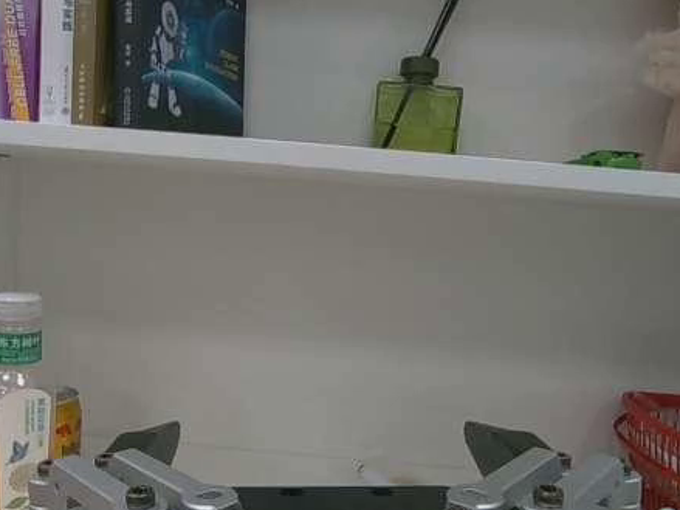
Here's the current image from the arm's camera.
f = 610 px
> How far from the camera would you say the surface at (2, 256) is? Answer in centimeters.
65.4 centimeters from the camera.
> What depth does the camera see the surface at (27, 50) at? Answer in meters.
About 0.506 meters from the camera.
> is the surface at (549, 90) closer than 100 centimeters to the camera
yep
